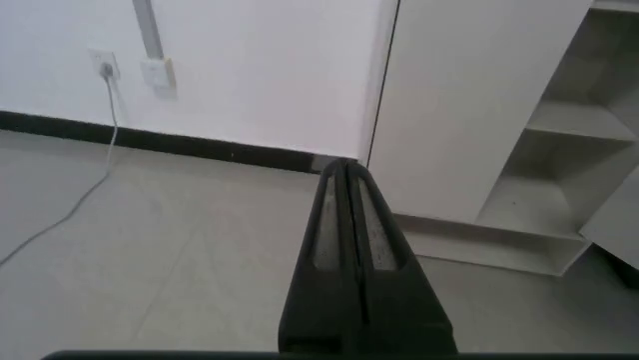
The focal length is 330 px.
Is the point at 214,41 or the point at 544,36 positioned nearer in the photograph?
the point at 544,36

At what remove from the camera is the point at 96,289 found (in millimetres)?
739

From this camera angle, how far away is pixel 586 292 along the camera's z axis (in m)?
0.810

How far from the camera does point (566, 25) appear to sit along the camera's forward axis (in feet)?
1.576

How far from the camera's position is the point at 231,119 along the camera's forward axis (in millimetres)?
1004

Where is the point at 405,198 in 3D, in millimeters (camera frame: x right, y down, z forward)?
(200, 31, 727)

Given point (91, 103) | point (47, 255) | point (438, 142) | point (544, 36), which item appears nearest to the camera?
point (544, 36)

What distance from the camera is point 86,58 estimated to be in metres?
0.948

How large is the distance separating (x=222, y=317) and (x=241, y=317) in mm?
41

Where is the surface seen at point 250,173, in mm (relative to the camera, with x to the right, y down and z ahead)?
(-211, -36, 1041)

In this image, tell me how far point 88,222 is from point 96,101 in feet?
1.342

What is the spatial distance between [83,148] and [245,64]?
66.1 centimetres

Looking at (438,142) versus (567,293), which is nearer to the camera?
(438,142)

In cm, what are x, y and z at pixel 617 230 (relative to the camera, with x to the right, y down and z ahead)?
(63.8, 9.6, 67.7)

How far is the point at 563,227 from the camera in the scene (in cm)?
75.6

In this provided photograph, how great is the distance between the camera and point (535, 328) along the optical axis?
735 millimetres

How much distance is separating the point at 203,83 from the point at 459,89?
2.305 ft

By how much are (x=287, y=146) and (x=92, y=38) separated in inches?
24.47

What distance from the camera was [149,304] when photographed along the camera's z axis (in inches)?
28.31

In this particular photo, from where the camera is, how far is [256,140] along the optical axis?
1037mm

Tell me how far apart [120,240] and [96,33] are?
577mm

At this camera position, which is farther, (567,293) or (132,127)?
(132,127)

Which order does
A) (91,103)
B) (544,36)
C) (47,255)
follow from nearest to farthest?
(544,36) < (47,255) < (91,103)
